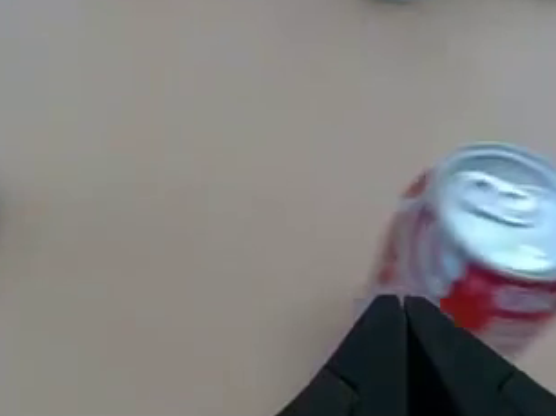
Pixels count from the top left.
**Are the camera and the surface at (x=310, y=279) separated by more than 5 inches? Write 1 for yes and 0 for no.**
1

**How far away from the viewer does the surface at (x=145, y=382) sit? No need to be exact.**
10 inches

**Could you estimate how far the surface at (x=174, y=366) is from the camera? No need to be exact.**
10 inches

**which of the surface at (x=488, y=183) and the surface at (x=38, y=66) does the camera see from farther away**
The surface at (x=38, y=66)

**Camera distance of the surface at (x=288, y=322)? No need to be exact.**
11 inches

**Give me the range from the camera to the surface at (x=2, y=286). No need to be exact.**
11 inches

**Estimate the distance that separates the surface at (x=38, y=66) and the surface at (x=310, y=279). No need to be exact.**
8 inches

